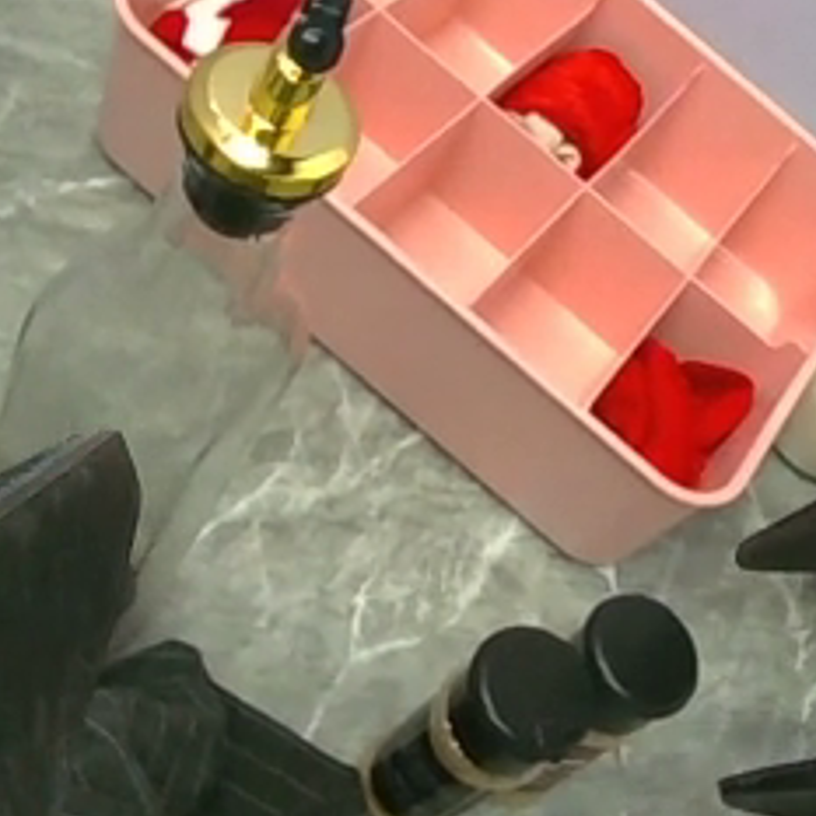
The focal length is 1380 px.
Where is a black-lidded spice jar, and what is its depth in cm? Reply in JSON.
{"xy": [516, 709], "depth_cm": 39.5}
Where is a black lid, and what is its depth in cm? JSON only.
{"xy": [639, 653], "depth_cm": 42.7}
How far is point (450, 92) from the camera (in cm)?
59.8
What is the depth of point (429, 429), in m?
0.558
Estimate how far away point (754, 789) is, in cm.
39.4
